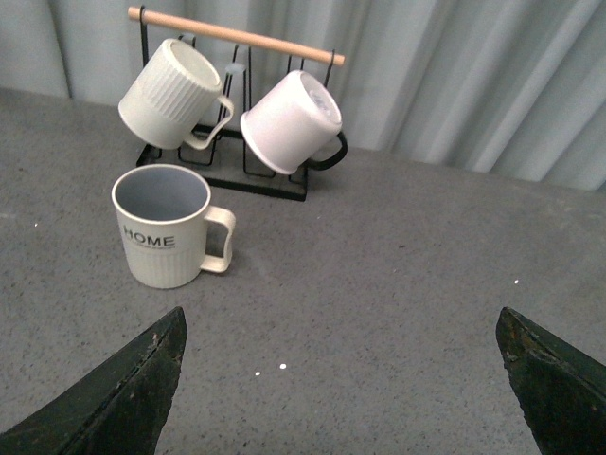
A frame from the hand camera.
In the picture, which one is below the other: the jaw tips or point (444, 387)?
point (444, 387)
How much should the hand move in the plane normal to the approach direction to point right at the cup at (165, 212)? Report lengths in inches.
left by 6.1 in / down by 4.4 in
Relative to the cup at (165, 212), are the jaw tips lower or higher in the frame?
lower
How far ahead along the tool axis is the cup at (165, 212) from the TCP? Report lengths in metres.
0.277 m
